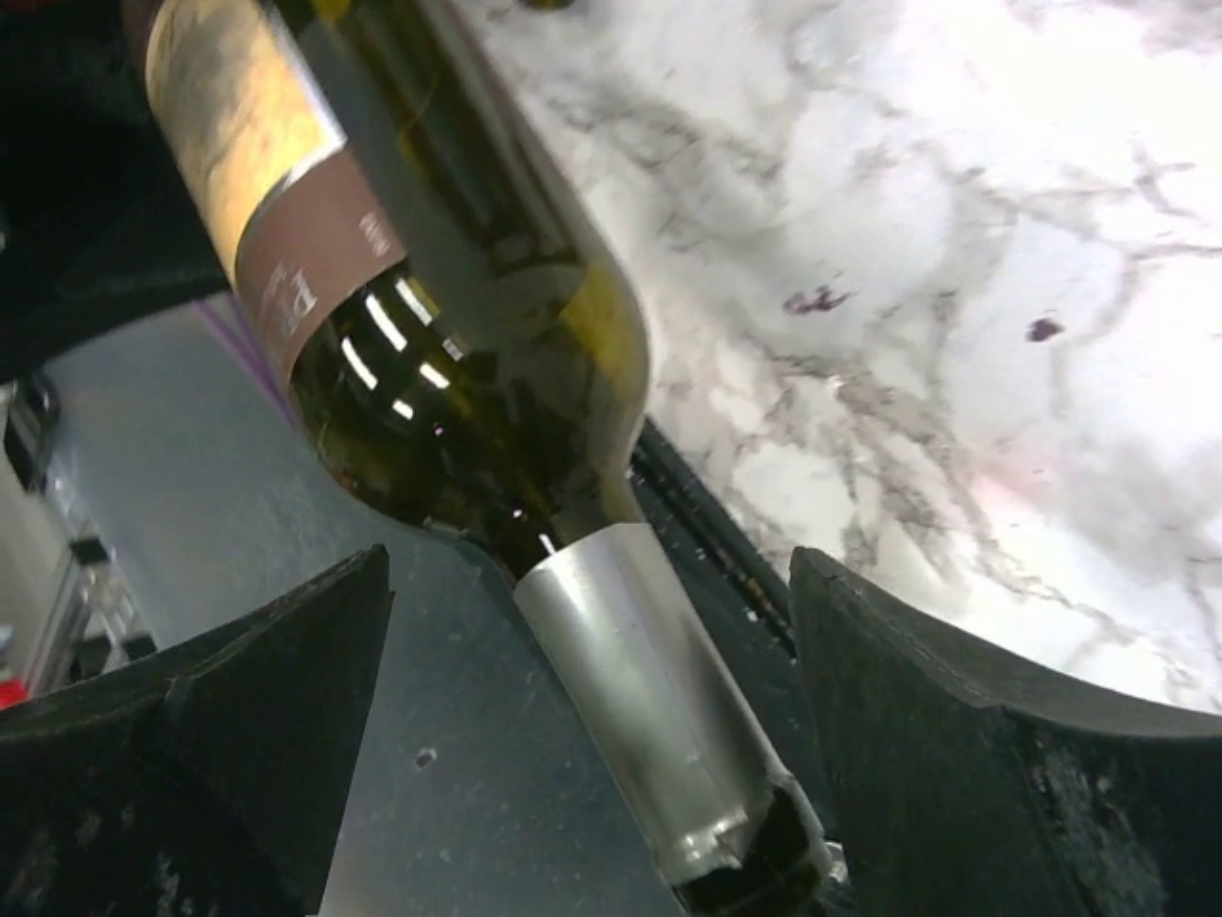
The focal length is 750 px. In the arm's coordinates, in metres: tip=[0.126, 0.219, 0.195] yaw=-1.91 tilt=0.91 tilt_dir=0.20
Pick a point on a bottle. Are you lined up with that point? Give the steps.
Bottle: pixel (434, 295)
Spot straight below the gripper: (587, 562)
Gap right in the picture ≈ -0.013 m
Gap up in the picture ≈ 0.051 m
Picture right, in the arm's axes = (cos(yaw), sin(yaw)) = (cos(-1.91), sin(-1.91)) = (-0.333, -0.943)
Picture up, in the arm's axes = (-sin(yaw), cos(yaw)) = (0.943, -0.333)
Move = gap right × picture right + gap up × picture up = -0.013 × (-0.333, -0.943) + 0.051 × (0.943, -0.333) = (0.052, -0.005) m
New position = tip + move = (0.126, 0.219) + (0.052, -0.005) = (0.178, 0.214) m
Distance to move = √(0.052² + (-0.005)²) = 0.052 m
Lined up (within 0.02 m)? 0.052 ≥ 0.02, so no
